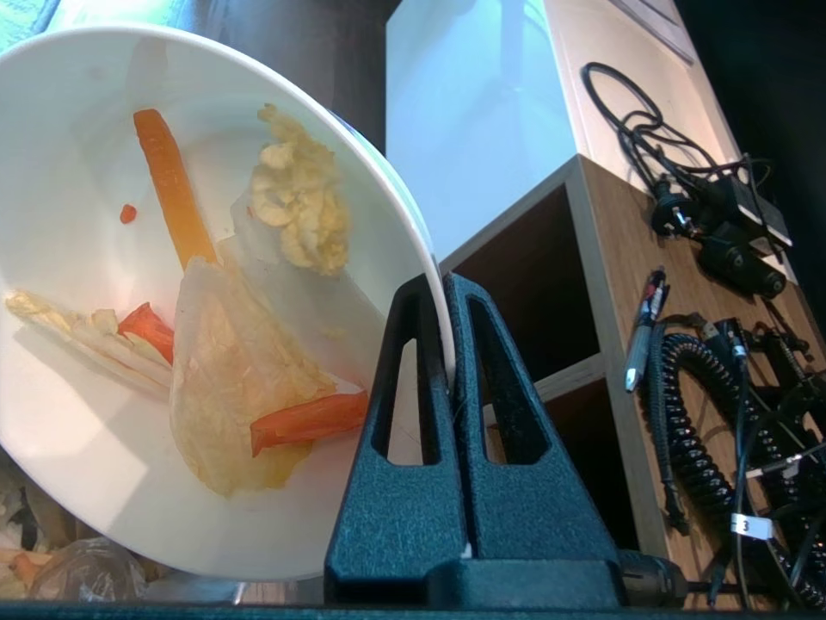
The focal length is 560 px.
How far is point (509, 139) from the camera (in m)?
0.610
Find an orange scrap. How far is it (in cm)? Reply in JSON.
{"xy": [190, 238], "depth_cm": 14.7}
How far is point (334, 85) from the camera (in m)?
1.140
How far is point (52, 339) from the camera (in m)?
0.156
